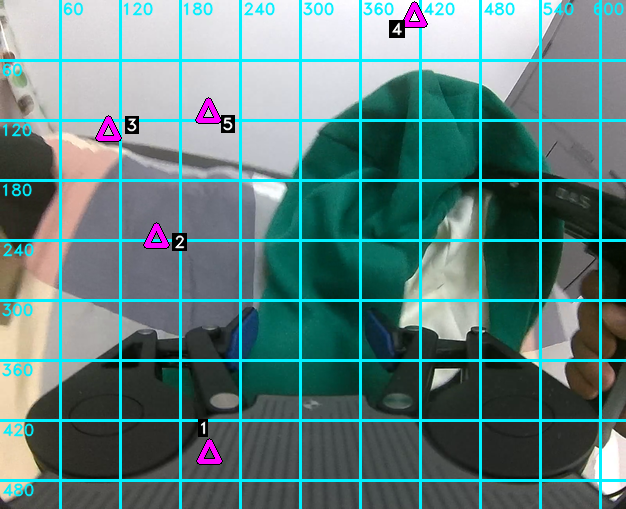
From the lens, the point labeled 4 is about 88.7 centimeters away.
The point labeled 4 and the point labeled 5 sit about 100.5 centimeters from each other.
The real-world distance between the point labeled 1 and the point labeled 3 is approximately 148.4 centimeters.
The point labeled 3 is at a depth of 101.8 centimeters.
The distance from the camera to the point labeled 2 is 23.3 centimeters.
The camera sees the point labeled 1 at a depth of 4.5 centimeters.
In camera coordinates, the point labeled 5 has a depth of 109.8 centimeters.
